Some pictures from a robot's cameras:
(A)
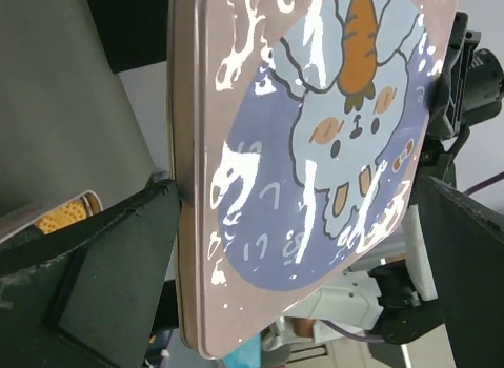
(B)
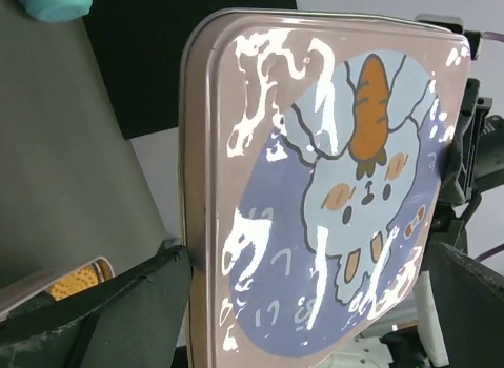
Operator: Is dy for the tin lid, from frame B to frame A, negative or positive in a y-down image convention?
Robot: negative
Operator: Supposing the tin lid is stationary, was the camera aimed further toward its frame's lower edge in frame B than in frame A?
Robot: no
